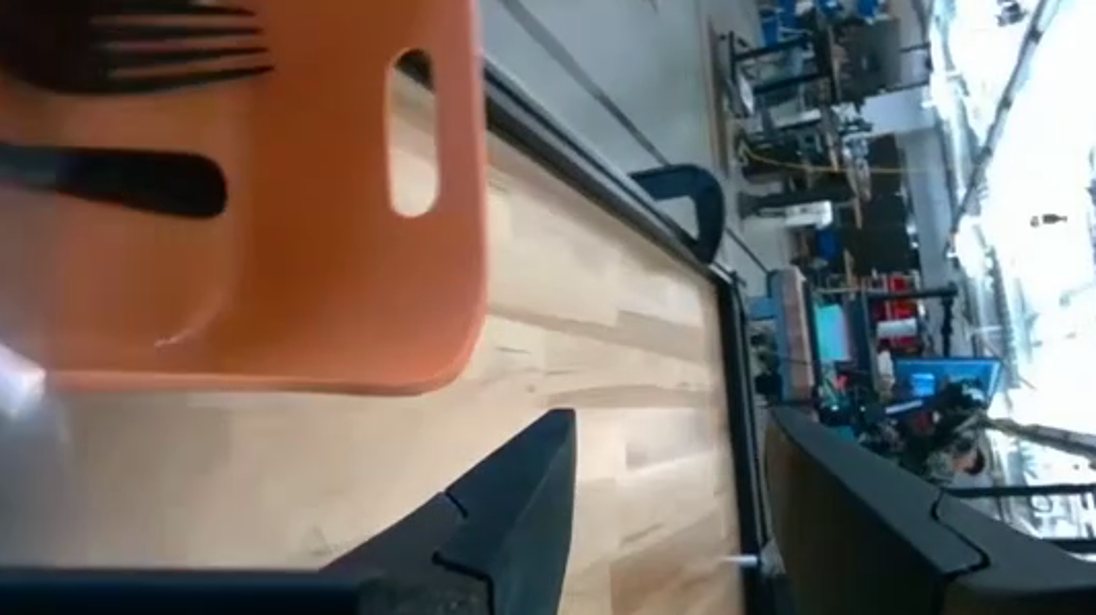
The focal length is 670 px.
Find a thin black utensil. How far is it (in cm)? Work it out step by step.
Location: (169, 184)
Edge pixels: (89, 197), (94, 148)
Size in the image = sqrt((94 - 89)**2 + (197 - 148)**2) = 49 px
Real size ~ 1.2 cm
Depth = focal length * real size / size in the image = 670 * 1.2 / 49 = 16.4 cm
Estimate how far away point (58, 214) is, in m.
0.148
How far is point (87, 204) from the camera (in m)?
0.154
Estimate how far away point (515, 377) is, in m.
0.332
